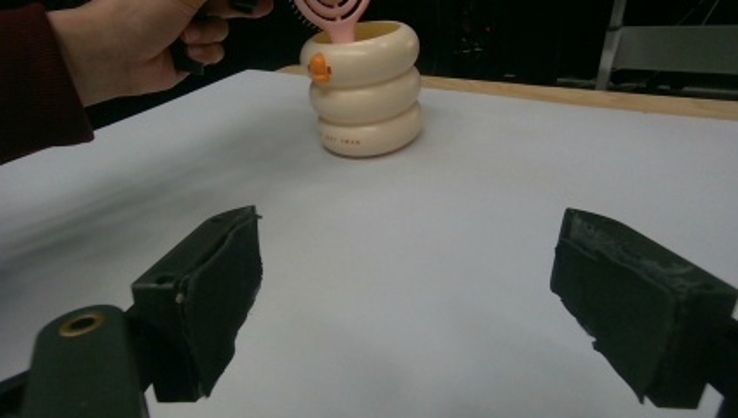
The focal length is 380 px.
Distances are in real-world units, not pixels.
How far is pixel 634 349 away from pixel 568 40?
1.849 metres

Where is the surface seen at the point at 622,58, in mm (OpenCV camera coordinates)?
(963, -570, 1424)

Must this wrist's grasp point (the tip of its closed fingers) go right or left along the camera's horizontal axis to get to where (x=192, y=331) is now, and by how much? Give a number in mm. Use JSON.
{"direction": "left", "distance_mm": 39}

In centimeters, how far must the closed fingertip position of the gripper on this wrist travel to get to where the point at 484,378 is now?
9.7

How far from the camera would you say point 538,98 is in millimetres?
443

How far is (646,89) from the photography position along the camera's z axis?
1723mm

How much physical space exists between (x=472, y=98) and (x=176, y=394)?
42.2 cm

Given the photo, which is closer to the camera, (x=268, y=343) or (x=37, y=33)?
(x=268, y=343)

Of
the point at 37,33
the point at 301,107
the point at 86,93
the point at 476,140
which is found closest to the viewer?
the point at 37,33

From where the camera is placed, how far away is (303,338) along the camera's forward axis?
19.8 cm

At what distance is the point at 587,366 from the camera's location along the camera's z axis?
0.539ft

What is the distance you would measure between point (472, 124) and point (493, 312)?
0.747 ft

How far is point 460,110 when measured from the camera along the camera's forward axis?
15.83 inches

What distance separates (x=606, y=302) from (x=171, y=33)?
0.287 m

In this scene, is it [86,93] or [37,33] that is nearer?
[37,33]

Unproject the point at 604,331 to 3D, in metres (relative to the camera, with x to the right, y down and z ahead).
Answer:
(0.048, 0.025, 0.077)

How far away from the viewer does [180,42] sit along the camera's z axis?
10.99 inches

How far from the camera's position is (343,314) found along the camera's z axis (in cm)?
20.7

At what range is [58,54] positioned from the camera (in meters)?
0.229

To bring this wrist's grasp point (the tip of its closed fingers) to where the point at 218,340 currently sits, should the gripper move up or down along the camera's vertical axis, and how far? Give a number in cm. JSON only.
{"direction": "down", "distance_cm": 1.9}

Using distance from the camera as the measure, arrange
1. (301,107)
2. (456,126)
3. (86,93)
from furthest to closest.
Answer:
(301,107) → (456,126) → (86,93)

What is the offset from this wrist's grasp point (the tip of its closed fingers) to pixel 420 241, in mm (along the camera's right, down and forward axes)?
(25, 15, 133)

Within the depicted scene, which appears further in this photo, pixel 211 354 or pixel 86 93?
pixel 86 93

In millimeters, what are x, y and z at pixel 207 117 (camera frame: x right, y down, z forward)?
(-212, -120, 498)

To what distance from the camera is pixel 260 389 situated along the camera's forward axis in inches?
7.00

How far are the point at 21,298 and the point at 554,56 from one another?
1.796 m

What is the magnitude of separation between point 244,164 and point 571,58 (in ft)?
5.752
